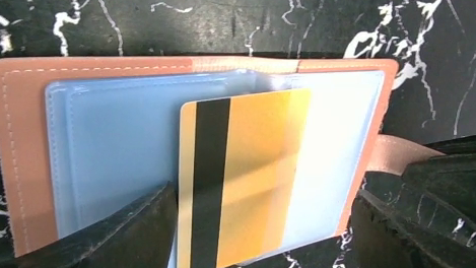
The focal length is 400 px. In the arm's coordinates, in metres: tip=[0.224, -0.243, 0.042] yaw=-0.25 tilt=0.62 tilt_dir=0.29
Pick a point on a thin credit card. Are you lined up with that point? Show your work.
Thin credit card: pixel (239, 141)
Where the gripper would land if lowered straight down: (243, 174)
Gap right in the image ~ -0.001 m
Gap up in the image ~ 0.015 m
Image right, in the arm's axes = (cos(yaw), sin(yaw)) = (cos(-0.25), sin(-0.25)) = (0.969, -0.247)
Image up, in the arm's axes = (-sin(yaw), cos(yaw)) = (0.247, 0.969)
Move = gap right * image right + gap up * image up = -0.001 * (0.969, -0.247) + 0.015 * (0.247, 0.969) = (0.003, 0.015) m
Target = tip + move = (0.224, -0.243) + (0.003, 0.015) = (0.227, -0.228) m
Distance to move = sqrt(0.003**2 + 0.015**2) = 0.015 m
Lined up (within 0.02 m)? 0.015 < 0.02, so yes
